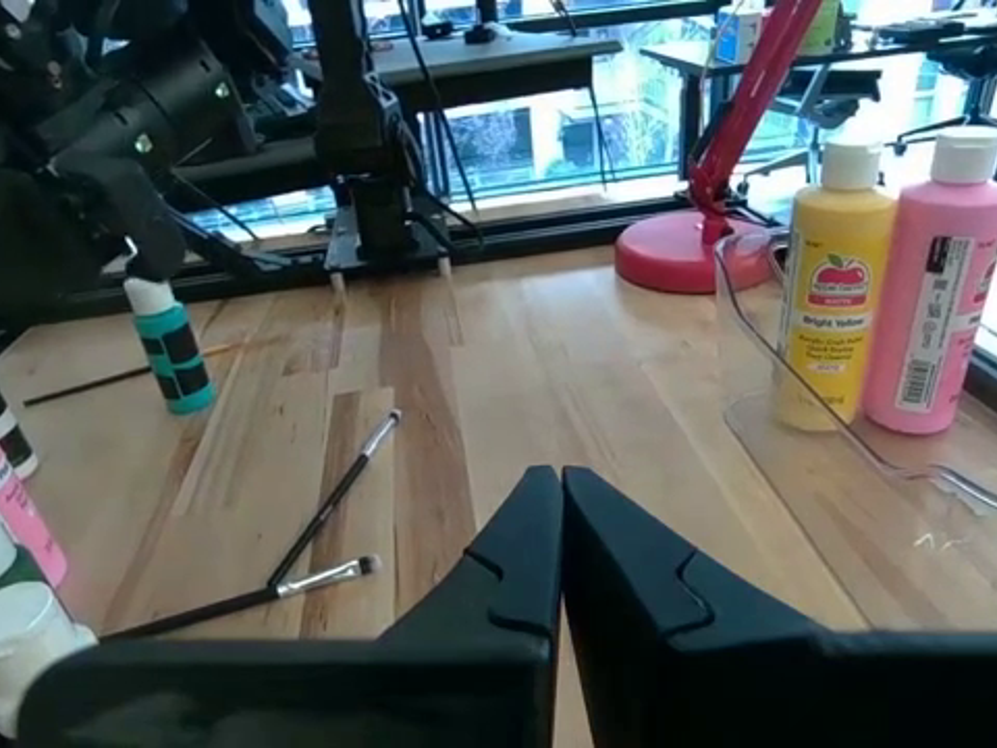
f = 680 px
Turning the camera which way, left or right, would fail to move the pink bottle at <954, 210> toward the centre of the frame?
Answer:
Left
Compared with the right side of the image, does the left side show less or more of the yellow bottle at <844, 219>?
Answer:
Less
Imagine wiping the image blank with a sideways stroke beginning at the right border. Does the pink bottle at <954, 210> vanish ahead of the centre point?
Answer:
Yes
